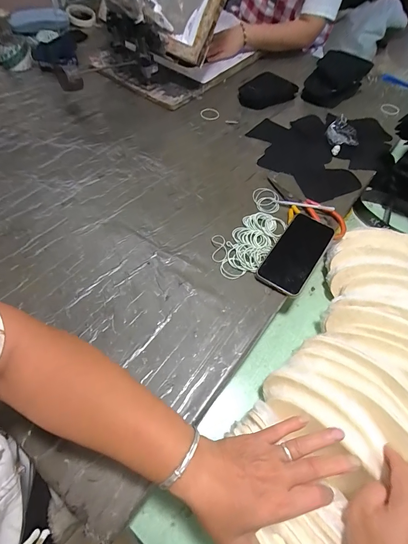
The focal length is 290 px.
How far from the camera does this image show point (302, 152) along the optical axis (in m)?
0.677

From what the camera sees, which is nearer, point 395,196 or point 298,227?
point 298,227

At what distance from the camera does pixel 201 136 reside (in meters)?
0.717

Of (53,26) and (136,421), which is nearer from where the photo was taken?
(136,421)

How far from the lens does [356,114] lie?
2.685 feet

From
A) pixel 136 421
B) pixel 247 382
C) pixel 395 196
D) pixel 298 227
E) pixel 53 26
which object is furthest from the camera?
pixel 53 26

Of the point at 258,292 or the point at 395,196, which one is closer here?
the point at 258,292

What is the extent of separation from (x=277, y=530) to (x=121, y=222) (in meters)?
0.480

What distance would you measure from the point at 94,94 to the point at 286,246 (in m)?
0.644

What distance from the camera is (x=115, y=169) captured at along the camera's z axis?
24.45 inches

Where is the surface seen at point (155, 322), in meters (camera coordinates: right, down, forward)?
(-0.072, 0.074, 0.433)

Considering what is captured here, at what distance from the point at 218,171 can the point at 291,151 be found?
185 millimetres

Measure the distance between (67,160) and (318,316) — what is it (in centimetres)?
60.3

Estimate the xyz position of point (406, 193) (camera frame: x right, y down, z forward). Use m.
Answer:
(0.416, -0.161, 0.602)

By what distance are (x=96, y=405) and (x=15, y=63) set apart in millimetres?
1027

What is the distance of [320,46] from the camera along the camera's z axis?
1.027 m

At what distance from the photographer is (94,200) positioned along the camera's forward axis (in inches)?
22.34

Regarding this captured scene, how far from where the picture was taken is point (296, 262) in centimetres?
47.7

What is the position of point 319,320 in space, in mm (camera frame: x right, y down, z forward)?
(195, 81, 495)

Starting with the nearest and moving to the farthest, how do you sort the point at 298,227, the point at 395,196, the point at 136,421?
the point at 136,421 < the point at 298,227 < the point at 395,196

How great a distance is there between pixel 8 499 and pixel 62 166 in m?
0.585

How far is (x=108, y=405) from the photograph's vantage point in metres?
0.263

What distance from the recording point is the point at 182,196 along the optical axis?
58.9 centimetres
